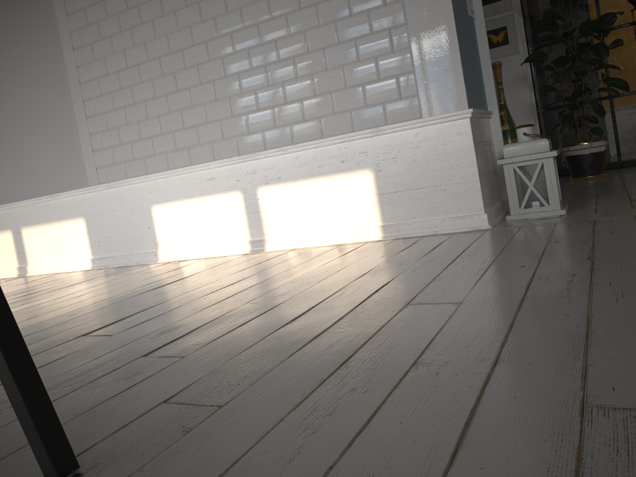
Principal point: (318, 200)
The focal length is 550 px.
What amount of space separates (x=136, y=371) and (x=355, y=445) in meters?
0.76

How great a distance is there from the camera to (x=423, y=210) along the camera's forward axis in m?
2.87

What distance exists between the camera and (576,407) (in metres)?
0.83

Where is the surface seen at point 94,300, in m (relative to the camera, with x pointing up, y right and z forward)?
(-0.47, -1.05, 2.58)

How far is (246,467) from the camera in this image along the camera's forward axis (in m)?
0.81

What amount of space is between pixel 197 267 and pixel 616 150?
3850mm

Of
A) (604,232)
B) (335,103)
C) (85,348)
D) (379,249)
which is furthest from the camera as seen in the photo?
(335,103)

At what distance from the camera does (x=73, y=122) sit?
398 cm

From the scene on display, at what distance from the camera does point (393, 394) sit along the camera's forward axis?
982 millimetres

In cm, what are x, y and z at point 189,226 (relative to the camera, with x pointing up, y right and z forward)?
(-17, -84, 360)

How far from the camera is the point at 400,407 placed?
928 millimetres

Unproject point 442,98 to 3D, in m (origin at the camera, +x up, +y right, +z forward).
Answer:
(0.51, 0.62, 2.73)

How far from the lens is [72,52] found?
3.86 metres

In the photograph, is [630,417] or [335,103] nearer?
[630,417]

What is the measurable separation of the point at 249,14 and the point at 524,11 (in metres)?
3.06

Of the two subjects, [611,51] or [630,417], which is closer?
[630,417]

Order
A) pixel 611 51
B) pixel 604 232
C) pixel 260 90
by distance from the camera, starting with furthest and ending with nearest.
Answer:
pixel 611 51, pixel 260 90, pixel 604 232

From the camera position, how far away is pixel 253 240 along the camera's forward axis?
3372 mm

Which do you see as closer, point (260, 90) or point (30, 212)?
point (260, 90)

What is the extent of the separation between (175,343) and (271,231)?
68.4 inches

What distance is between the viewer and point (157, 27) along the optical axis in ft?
11.4

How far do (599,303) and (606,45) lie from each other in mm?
3831

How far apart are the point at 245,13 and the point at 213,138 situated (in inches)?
30.0
